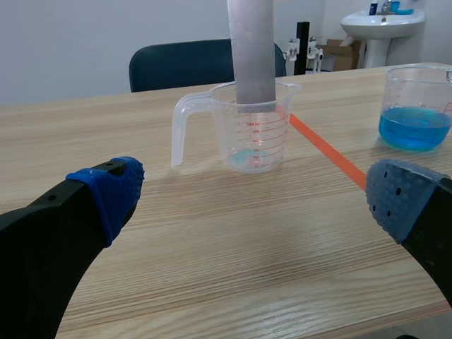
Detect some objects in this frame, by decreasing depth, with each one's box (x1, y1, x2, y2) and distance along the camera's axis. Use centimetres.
1. cardboard box: [317, 40, 362, 71]; 176.1 cm
2. white pedestal sink: [340, 9, 425, 68]; 157.5 cm
3. dark green chair: [129, 40, 287, 92]; 74.0 cm
4. orange tape strip: [290, 114, 366, 191]; 33.4 cm
5. clear plastic measuring cup: [379, 66, 452, 150]; 32.7 cm
6. clear plastic measuring cup: [172, 83, 300, 173]; 29.7 cm
7. gray metal strip: [228, 0, 275, 104]; 24.5 cm

